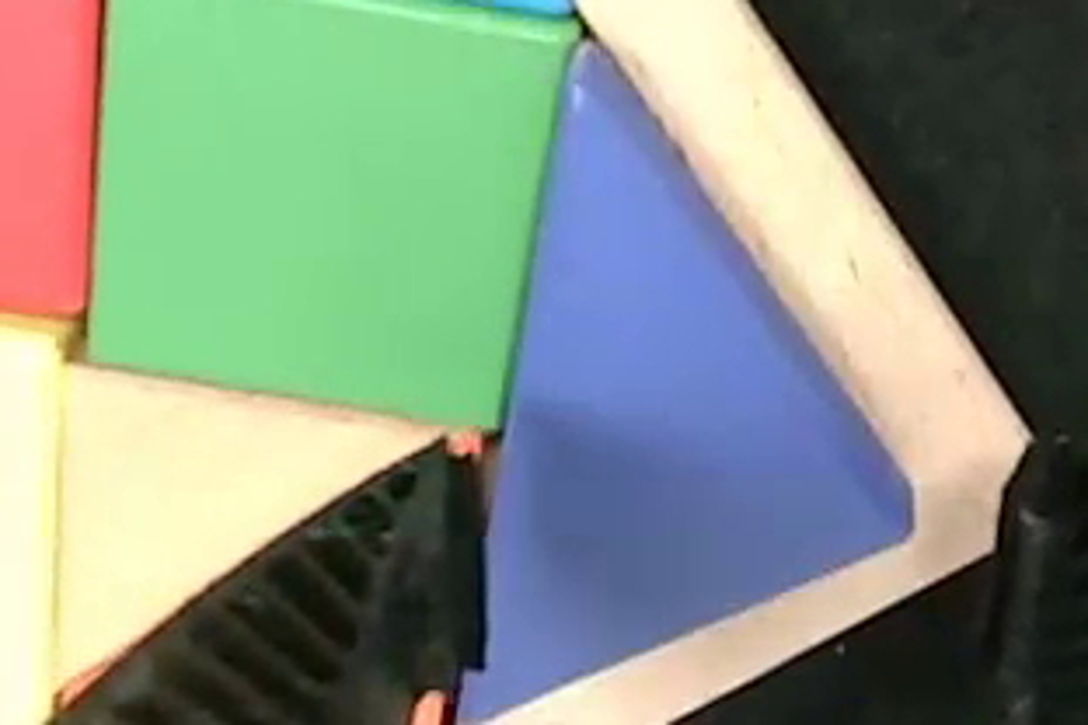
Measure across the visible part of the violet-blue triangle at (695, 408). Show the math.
Physical size ≈ 3.2 cm
Endpoints: (518, 383), (874, 434)
Size in the image = √((874 − 518)² + (434 − 383)²) = 360 px
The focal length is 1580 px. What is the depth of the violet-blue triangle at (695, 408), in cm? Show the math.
Distance from the camera = focal length × physical size ÷ size in the image = 1580 × 3.2 ÷ 360 = 14.0 cm
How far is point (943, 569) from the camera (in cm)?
14.6
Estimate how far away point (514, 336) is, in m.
0.137
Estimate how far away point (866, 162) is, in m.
0.137
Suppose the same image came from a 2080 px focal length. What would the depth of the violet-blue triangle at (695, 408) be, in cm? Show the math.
Distance from the camera = focal length × physical size ÷ size in the image = 2080 × 3.2 ÷ 360 = 18.5 cm
